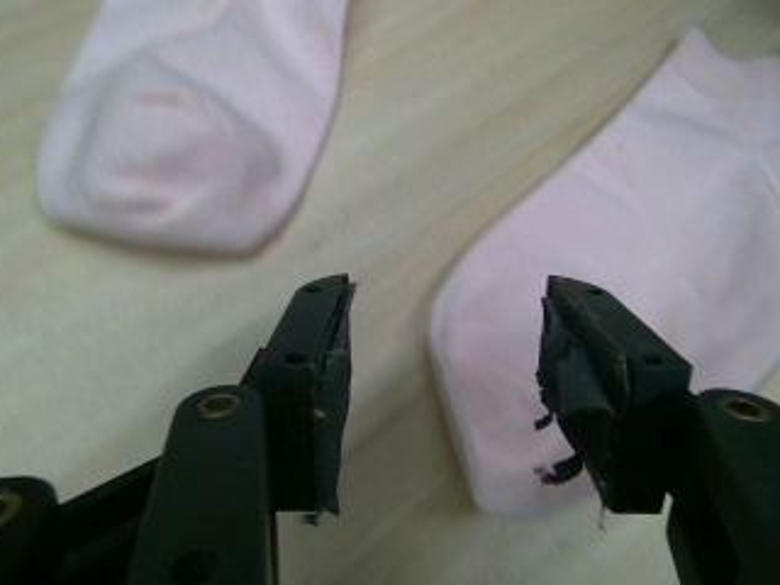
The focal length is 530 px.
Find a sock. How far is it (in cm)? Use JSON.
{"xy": [191, 113], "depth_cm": 12.4}
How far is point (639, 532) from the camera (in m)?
0.127
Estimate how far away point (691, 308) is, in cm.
14.9
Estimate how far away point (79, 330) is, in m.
0.124
